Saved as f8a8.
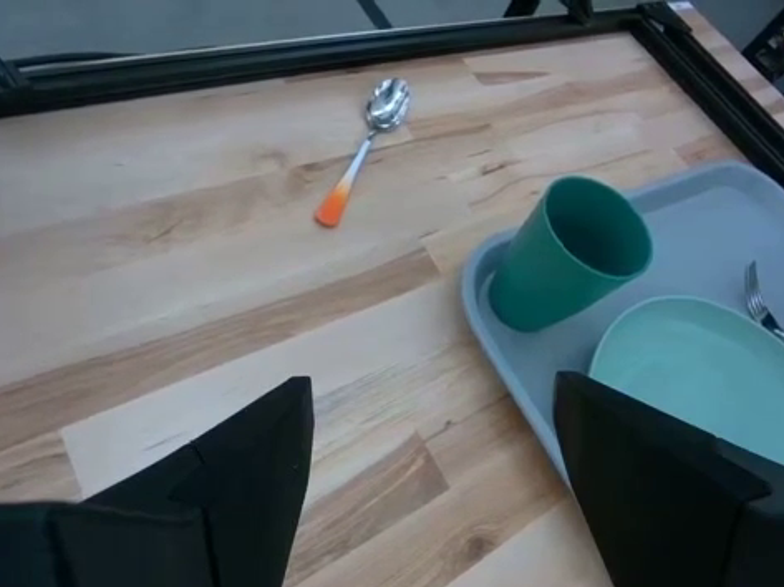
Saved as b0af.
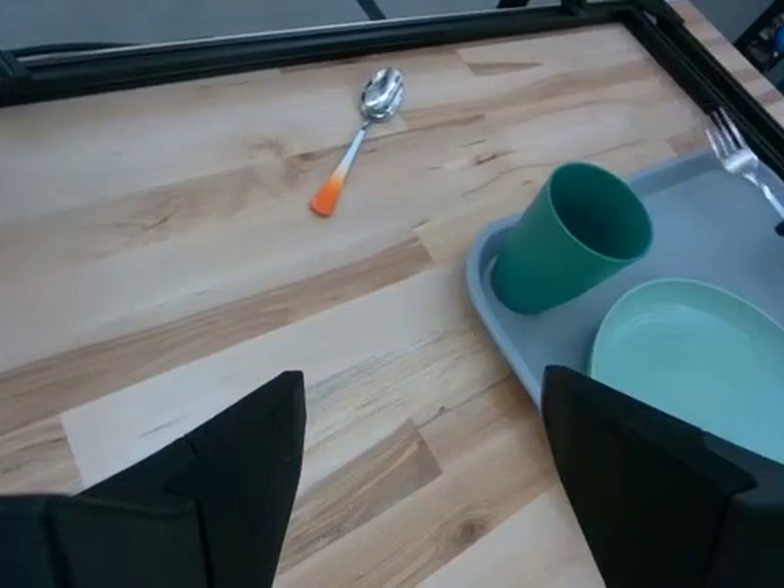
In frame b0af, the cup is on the right.
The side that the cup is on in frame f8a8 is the right.
